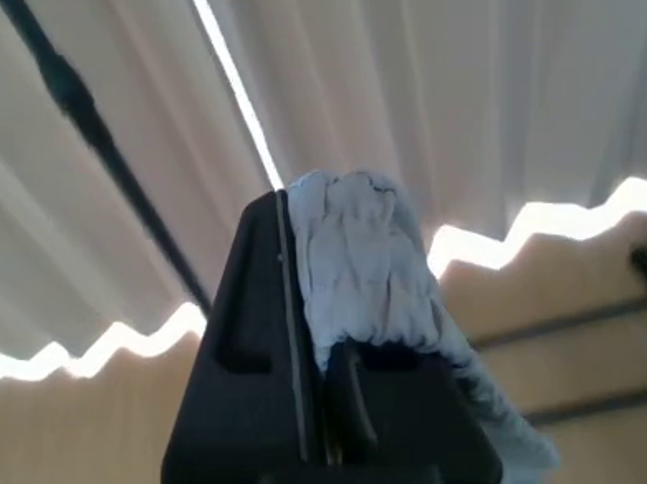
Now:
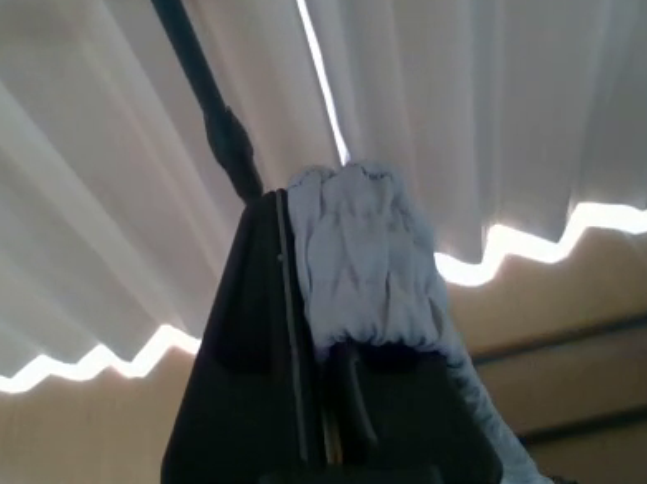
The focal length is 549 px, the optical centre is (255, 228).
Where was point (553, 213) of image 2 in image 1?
[494, 214]
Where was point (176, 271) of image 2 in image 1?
[116, 267]
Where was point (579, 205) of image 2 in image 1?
[526, 205]
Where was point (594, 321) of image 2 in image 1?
[536, 322]
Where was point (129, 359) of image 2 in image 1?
[80, 358]
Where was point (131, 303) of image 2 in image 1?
[79, 299]
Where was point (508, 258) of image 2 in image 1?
[454, 264]
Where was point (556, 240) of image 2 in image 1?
[501, 239]
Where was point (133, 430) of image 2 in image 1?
[78, 432]
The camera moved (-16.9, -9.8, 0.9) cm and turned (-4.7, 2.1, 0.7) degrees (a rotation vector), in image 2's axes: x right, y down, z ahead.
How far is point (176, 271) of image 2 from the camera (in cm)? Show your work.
Same point in image 1: (116, 267)
Lens distortion: small
Corrected for the turn = (116, 267) rotated by (4.7, -2.1, -0.7) degrees = (95, 224)
Parallax in x = 95 - 176 = -81 px
Pixels from centre = 95 - 255 = -160 px
Depth = (focal length × move right - pixels from centre × move ahead) / parallax = (549 × (-16.9) - (-160) × 0.9) / (-81) = (-9278.1 - (-144)) / (-81) = -9134.1 / (-81) = 112.8 cm
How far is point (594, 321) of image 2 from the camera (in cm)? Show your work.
Same point in image 1: (536, 322)
Lens distortion: small
Corrected for the turn = (536, 322) rotated by (4.7, -2.1, -0.7) degrees = (509, 272)
Parallax in x = 509 - 594 = -85 px
Pixels from centre = 509 - 255 = 254 px
Depth = (focal length × move right - pixels from centre × move ahead) / parallax = (549 × (-16.9) - 254 × 0.9) / (-85) = (-9278.1 - 228.6) / (-85) = -9506.7 / (-85) = 111.8 cm
